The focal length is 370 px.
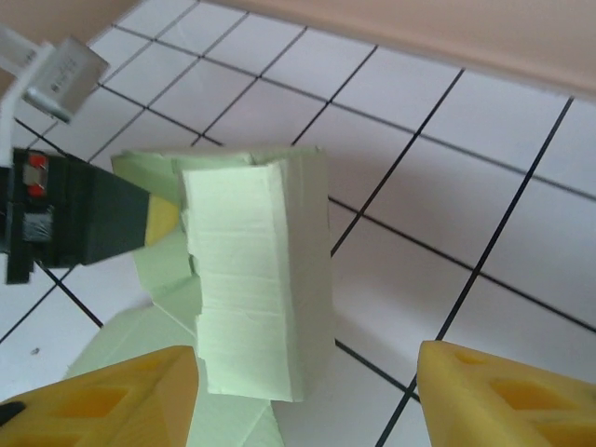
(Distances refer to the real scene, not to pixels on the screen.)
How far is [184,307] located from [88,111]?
336 millimetres

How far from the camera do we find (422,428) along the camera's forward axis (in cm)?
22.8

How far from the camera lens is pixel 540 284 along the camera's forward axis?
256 millimetres

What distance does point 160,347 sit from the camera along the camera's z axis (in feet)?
0.911

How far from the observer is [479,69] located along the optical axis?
36.7cm

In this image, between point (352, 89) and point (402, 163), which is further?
point (352, 89)

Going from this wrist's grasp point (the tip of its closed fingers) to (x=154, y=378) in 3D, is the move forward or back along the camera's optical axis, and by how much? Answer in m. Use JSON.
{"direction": "back", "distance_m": 0.020}

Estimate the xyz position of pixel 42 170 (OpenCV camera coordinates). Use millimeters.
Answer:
(-128, -28, 183)

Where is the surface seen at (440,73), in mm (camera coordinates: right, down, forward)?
(146, -158, 375)

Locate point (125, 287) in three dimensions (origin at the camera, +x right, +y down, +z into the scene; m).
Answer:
(-0.152, 0.053, 0.322)

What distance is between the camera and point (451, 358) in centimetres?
7.8

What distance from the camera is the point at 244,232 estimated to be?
13.6 centimetres

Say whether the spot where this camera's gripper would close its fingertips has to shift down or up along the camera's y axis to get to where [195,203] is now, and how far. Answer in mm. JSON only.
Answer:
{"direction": "up", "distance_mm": 43}

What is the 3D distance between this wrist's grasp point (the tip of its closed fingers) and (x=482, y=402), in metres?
0.043

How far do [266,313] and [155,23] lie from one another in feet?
1.812

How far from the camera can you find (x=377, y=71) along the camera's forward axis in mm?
394

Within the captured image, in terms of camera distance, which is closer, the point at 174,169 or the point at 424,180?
the point at 174,169

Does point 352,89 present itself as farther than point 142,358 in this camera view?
Yes

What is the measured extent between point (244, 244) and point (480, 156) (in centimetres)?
26.2

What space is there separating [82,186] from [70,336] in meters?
0.167

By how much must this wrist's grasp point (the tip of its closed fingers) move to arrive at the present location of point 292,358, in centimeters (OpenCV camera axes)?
(-0.4, 1.7, 5.1)

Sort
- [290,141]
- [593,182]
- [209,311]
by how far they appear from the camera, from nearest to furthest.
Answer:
[209,311]
[593,182]
[290,141]

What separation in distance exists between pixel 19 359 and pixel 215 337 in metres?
0.262

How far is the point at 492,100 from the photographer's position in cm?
34.5

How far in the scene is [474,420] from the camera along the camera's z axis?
2.51 inches

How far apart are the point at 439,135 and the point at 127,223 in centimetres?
27.3

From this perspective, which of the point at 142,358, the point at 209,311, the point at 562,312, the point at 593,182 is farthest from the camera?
the point at 593,182
